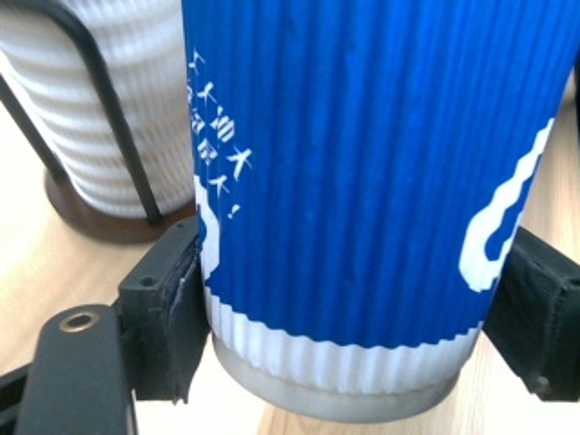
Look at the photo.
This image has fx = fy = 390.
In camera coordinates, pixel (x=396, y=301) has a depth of 0.061 m.
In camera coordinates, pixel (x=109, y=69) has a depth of 0.143 m.
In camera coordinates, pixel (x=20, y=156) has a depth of 0.243 m.
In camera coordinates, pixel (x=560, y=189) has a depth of 0.268 m.
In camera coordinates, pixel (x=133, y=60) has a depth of 0.145 m.
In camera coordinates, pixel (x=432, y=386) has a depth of 0.073 m.
